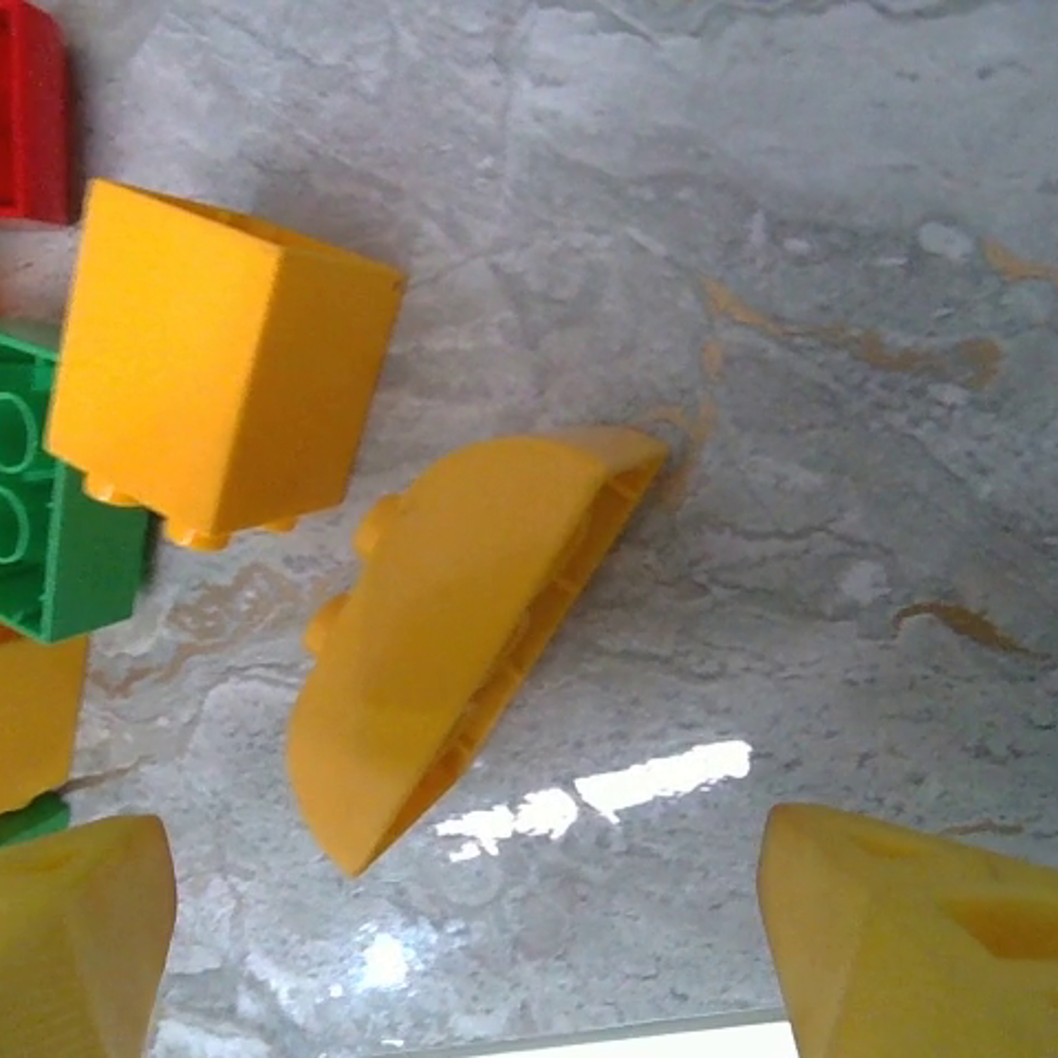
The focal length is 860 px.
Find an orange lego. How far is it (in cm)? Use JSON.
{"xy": [223, 351], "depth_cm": 10.6}
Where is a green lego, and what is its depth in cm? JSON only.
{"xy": [42, 556], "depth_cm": 14.7}
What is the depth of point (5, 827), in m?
0.17
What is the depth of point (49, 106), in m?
0.14
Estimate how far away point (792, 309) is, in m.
0.11
